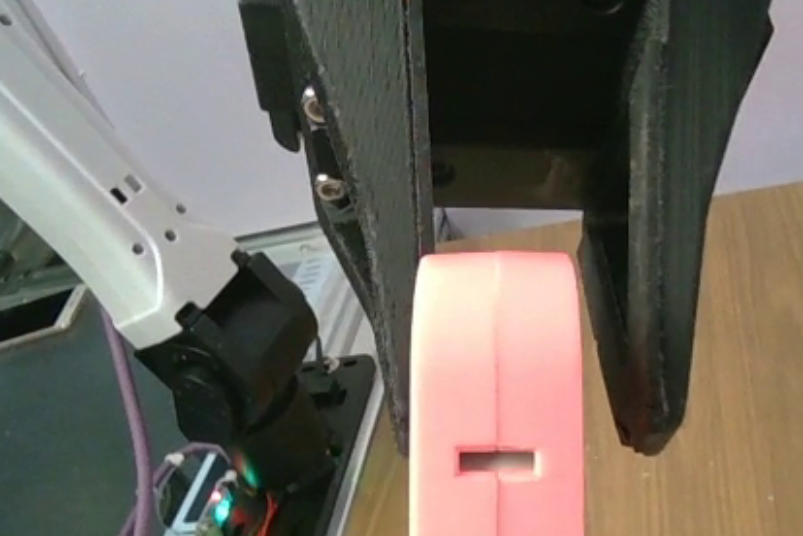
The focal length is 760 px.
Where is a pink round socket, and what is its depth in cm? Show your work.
Location: (497, 445)
Opposite edges: (410, 518), (582, 518)
Apparent span = 582 - 410 = 172 px
True span: about 1.6 cm
Depth = focal length * true span / apparent span = 760 * 1.6 / 172 = 7.1 cm
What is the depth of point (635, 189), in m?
0.118
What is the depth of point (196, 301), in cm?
38.4
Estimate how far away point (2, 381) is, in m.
0.704
